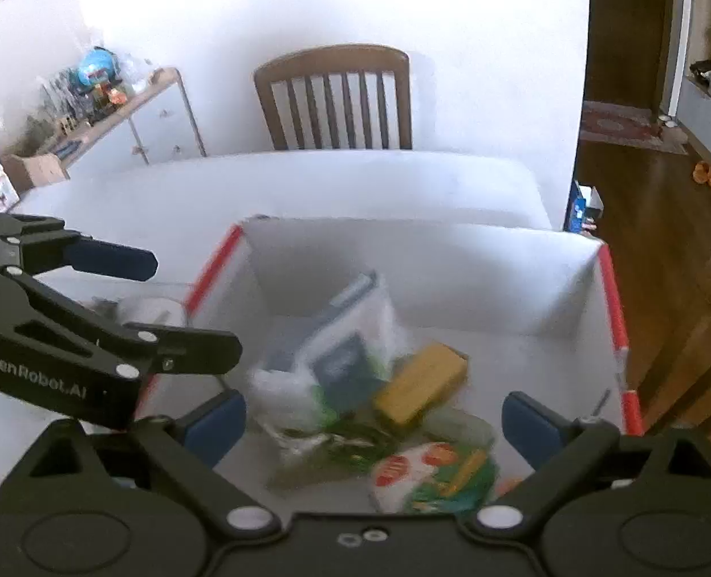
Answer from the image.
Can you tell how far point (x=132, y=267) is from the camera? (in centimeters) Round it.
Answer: 22 cm
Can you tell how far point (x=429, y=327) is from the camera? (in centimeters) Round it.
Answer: 36 cm
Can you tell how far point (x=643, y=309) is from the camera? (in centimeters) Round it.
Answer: 122 cm
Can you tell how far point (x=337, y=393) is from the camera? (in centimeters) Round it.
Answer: 26 cm
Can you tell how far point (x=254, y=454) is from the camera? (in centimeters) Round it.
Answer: 30 cm
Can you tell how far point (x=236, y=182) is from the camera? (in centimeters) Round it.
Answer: 61 cm
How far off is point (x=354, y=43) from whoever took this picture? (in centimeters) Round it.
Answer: 110 cm
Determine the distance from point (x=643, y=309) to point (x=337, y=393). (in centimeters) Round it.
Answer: 139 cm
